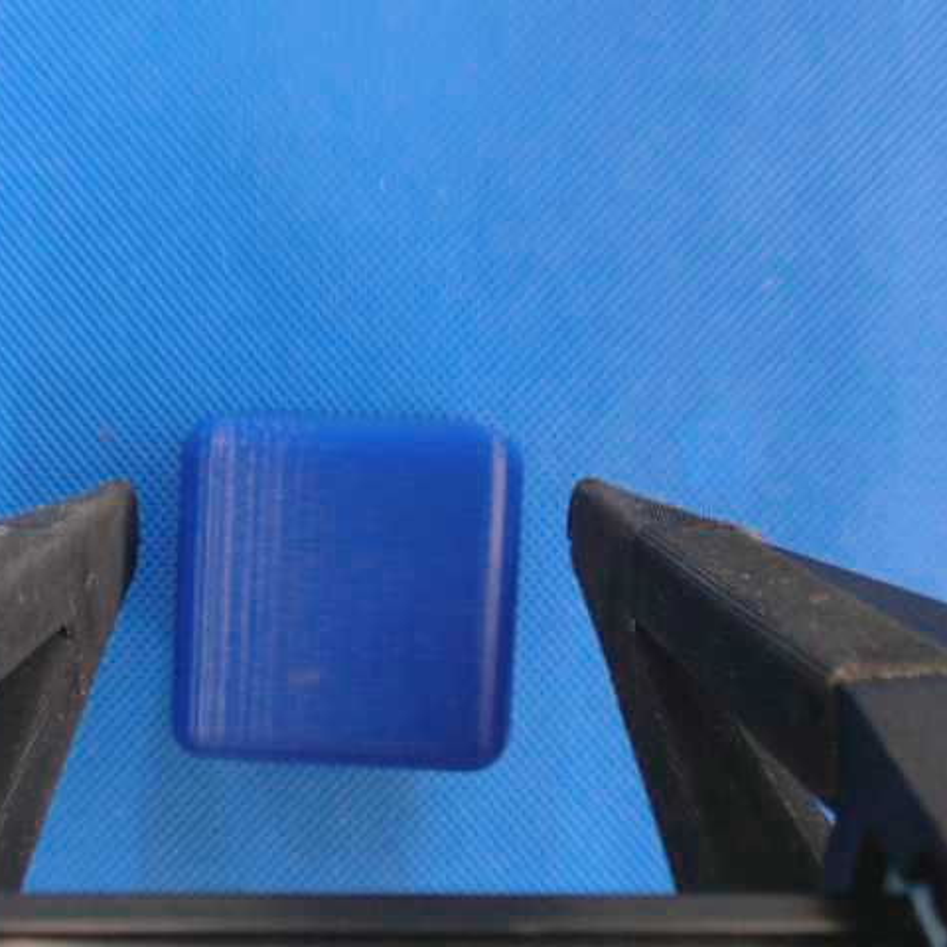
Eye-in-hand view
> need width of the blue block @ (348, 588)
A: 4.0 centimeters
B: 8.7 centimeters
A: 4.0 centimeters
